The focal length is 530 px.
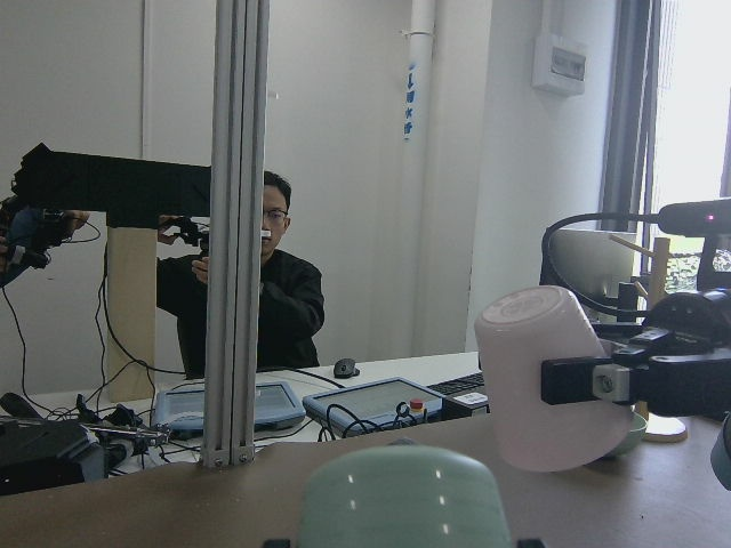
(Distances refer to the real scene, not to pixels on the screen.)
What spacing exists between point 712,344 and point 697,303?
3.0 cm

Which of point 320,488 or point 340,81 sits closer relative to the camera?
point 320,488

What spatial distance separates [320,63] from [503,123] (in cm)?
98.1

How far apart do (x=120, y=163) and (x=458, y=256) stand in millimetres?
1696

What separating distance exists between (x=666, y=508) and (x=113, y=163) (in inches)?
46.17

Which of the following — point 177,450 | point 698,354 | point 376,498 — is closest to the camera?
point 376,498

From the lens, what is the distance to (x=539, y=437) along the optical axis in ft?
1.15

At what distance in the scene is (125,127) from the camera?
2381 mm

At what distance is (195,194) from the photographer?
48.60 inches

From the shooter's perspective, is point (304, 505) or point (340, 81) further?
point (340, 81)

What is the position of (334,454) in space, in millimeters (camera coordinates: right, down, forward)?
(-46, 253, 756)

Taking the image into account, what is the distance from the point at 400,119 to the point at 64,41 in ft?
5.16

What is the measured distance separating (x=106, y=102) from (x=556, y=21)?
83.96 inches

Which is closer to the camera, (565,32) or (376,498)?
(376,498)

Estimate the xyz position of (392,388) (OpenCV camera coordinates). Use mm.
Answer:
(65, 276, 1313)

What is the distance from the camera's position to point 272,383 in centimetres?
129.0

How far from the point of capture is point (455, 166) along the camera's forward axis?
254.1 centimetres

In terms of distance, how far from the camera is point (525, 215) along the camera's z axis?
263.0 centimetres

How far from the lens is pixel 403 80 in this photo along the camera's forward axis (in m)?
2.78

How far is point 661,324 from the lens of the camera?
0.37m

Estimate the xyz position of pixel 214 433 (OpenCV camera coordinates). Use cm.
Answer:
(-19.9, 20.4, 69.5)

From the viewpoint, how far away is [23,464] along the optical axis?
25.41 inches

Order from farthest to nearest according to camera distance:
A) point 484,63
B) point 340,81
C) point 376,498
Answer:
point 340,81 > point 484,63 > point 376,498
